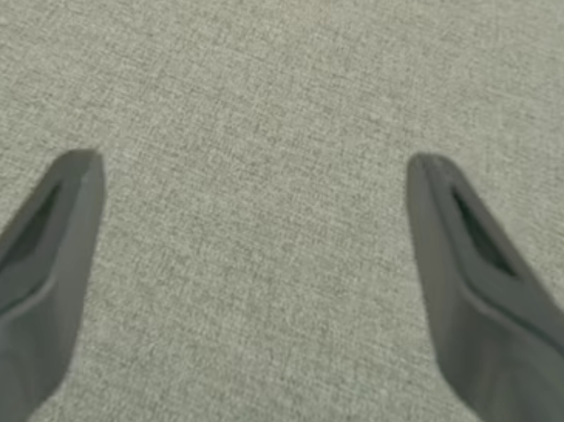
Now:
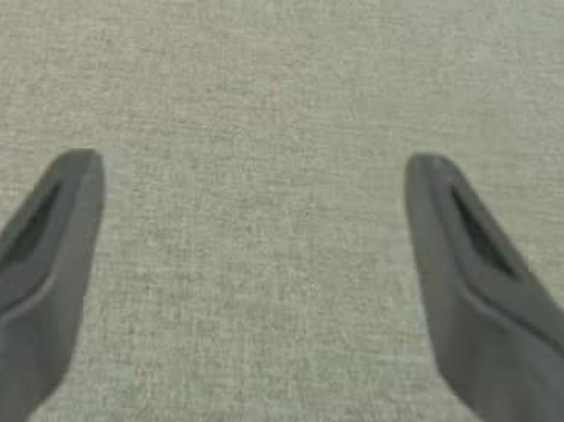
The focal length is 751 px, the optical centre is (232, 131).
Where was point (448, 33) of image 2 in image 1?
out of view
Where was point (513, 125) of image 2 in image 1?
out of view
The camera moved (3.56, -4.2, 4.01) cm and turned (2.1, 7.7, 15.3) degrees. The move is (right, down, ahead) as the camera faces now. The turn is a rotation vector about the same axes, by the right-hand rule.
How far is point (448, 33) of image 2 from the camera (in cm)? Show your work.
Same point in image 1: out of view, so can't triangulate
Depth by eye ≈ 32.6 cm
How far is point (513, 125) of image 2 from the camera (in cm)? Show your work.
Same point in image 1: out of view, so can't triangulate
Depth by eye ≈ 27.8 cm
